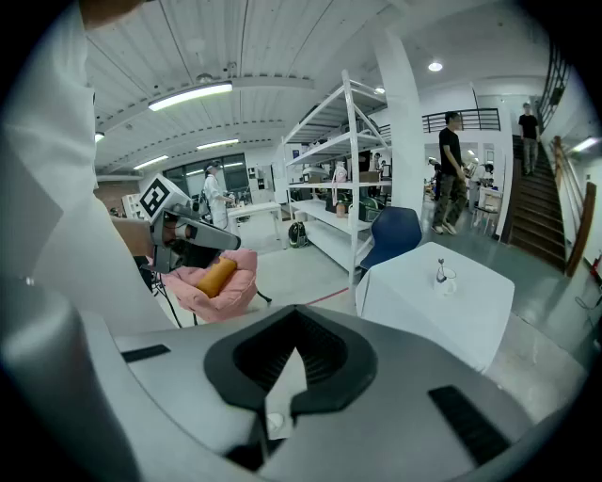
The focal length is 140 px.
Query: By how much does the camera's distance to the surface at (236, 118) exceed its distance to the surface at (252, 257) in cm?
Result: Around 161 cm, I think.
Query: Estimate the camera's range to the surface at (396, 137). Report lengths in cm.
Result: It's roughly 101 cm from the lens.
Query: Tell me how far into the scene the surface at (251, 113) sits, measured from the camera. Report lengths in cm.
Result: About 270 cm.
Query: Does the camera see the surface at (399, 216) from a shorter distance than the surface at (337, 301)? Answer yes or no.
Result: Yes.
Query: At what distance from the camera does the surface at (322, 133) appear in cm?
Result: Around 215 cm.
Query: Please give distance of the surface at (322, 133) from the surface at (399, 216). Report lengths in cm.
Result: Around 201 cm.
